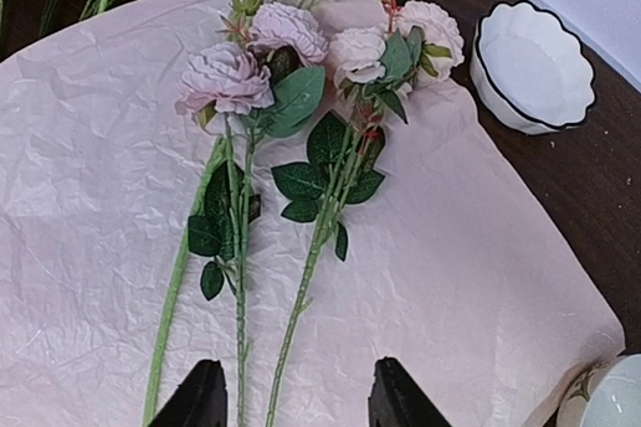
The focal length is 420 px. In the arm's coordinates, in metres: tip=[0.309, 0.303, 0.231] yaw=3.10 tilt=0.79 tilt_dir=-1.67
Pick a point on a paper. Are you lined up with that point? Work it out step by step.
Paper: pixel (41, 188)
Where the gripper would land if it went straight down: (280, 335)
Error right in the picture ~ -0.202 m
Error up in the picture ~ 0.107 m
Picture right, in the arm's axes = (cos(yaw), sin(yaw)) = (cos(3.10), sin(3.10)) = (-0.999, 0.042)
Picture up, in the arm's axes = (-sin(yaw), cos(yaw)) = (-0.042, -0.999)
Move = error right * picture right + error up * picture up = -0.202 * (-0.999, 0.042) + 0.107 * (-0.042, -0.999) = (0.197, -0.115) m
Target = tip + move = (0.309, 0.303) + (0.197, -0.115) = (0.506, 0.188) m
Length of the move = sqrt(0.197**2 + (-0.115)**2) = 0.228 m
Lined up (within 0.02 m)? 0.228 >= 0.02, so no
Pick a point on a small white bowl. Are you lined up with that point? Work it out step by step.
Small white bowl: pixel (532, 76)
Where the gripper would land if it went straight down: (280, 335)
Error right in the picture ~ 0.254 m
Error up in the picture ~ 0.226 m
Picture right, in the arm's axes = (cos(yaw), sin(yaw)) = (cos(3.10), sin(3.10)) = (-0.999, 0.042)
Picture up, in the arm's axes = (-sin(yaw), cos(yaw)) = (-0.042, -0.999)
Move = error right * picture right + error up * picture up = 0.254 * (-0.999, 0.042) + 0.226 * (-0.042, -0.999) = (-0.263, -0.215) m
Target = tip + move = (0.309, 0.303) + (-0.263, -0.215) = (0.046, 0.088) m
Length of the move = sqrt((-0.263)**2 + (-0.215)**2) = 0.340 m
Lined up (within 0.02 m)? 0.340 >= 0.02, so no
